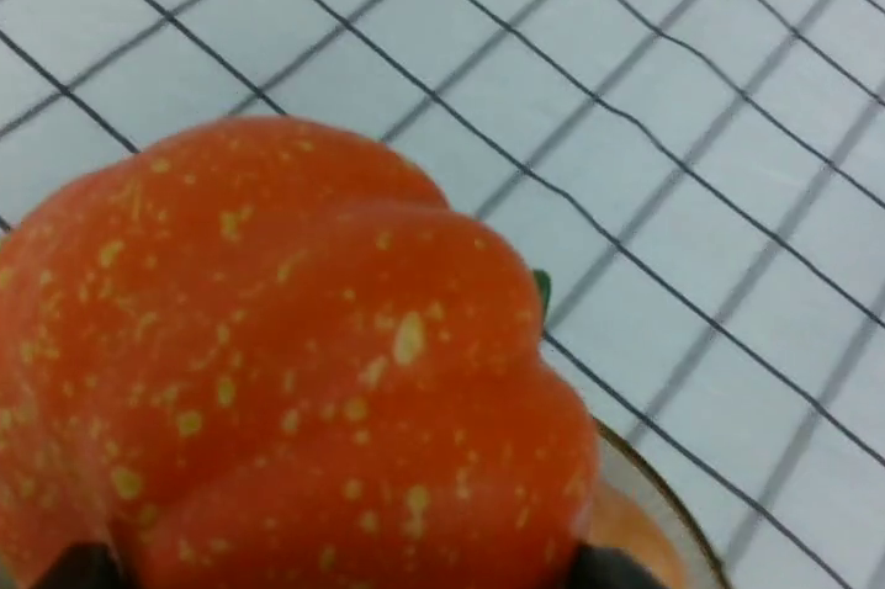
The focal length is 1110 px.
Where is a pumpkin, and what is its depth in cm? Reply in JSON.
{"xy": [264, 403], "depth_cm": 9.4}
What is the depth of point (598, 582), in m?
0.10
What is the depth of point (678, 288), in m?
0.37
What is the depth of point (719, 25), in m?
0.44
